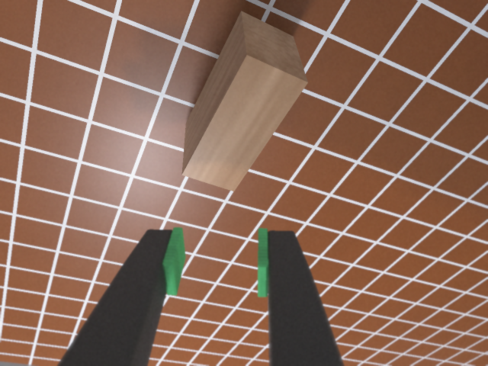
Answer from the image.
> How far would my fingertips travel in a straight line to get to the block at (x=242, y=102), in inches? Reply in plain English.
That's about 2.1 inches.
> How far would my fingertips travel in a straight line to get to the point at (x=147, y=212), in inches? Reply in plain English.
That's about 5.0 inches.
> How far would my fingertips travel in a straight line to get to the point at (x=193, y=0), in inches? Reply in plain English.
That's about 3.6 inches.
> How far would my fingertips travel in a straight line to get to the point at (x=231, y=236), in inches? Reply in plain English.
That's about 5.4 inches.
